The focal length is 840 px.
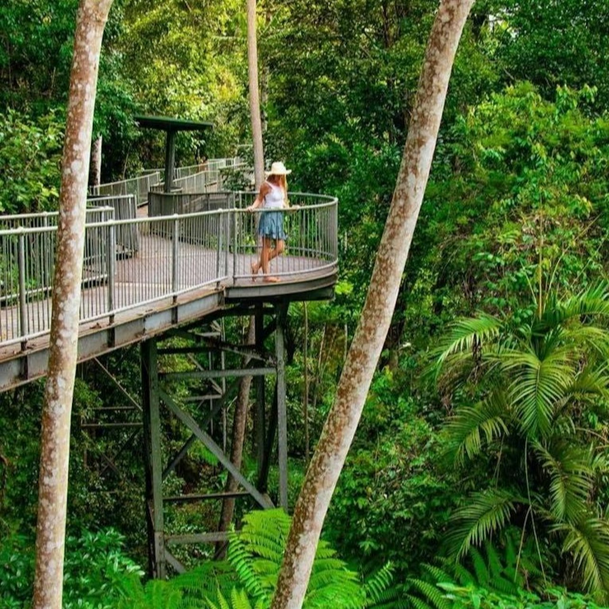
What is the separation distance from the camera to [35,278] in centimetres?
797

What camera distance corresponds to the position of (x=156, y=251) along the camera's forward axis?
10.3 meters

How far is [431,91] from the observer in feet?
20.5

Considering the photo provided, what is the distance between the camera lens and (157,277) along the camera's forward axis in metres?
9.98

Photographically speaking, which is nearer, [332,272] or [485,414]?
[485,414]

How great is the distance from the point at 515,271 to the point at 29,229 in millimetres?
6019

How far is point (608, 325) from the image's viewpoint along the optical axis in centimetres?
1005

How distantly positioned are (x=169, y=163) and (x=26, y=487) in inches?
323

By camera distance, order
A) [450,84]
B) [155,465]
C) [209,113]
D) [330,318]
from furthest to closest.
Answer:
[209,113] → [330,318] → [450,84] → [155,465]

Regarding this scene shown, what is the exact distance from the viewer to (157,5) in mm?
24156

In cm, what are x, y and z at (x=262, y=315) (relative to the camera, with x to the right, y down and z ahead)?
(-64, 16, 1290)

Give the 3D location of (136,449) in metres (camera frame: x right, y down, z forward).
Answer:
(-3.72, 3.22, 18.73)

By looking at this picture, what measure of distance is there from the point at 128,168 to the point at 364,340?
27.6 metres

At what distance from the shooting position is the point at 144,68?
26266 millimetres

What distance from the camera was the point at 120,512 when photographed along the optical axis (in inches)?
663

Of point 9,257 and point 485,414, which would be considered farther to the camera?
point 485,414

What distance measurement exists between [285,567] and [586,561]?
3949 mm

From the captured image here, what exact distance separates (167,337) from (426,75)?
6.93 m

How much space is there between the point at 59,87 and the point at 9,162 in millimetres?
5319

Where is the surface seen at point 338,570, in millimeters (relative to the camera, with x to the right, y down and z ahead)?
(355, 2785, 8844)

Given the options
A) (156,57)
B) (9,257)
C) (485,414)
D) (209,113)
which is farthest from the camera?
(209,113)

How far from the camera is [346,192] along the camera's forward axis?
16609mm

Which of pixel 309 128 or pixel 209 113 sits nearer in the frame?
pixel 309 128
